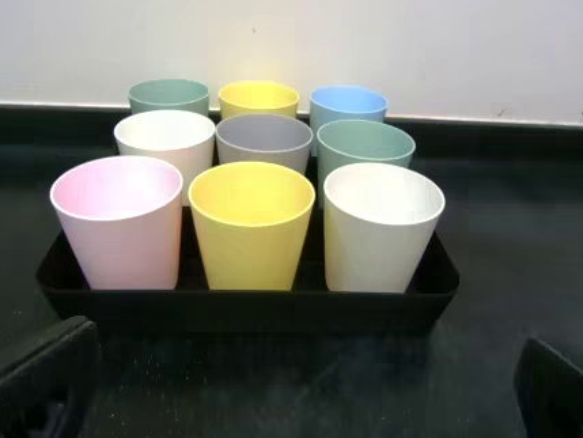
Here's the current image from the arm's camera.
Query: Find the distance between pixel 515,146 and the camera.
Result: About 19.9 in
Query: Range to pixel 158,218?
Result: About 10.0 in
Query: Camera distance of pixel 492,197?
Result: About 17.9 in
Query: Which is farther from the spot the photo was taken from, pixel 156,170 or pixel 89,33?
Result: Pixel 89,33
